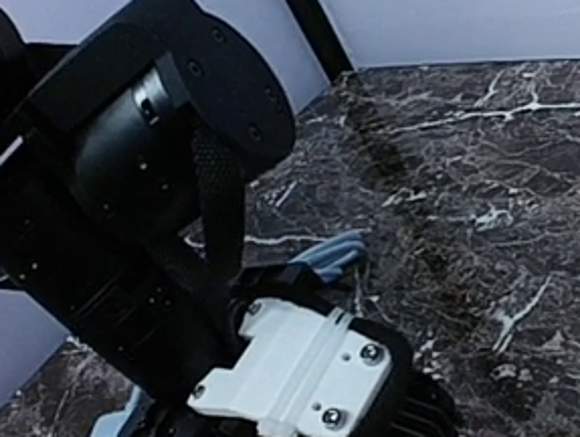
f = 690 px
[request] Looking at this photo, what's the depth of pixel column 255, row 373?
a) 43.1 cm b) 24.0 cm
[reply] b) 24.0 cm
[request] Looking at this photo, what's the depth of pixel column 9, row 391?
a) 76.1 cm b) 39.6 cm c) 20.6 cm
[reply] a) 76.1 cm
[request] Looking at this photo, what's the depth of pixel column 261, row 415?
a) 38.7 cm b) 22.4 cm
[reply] b) 22.4 cm
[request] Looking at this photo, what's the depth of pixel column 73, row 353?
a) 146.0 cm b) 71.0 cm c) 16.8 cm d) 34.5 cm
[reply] b) 71.0 cm
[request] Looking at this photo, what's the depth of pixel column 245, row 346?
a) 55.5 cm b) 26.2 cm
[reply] b) 26.2 cm
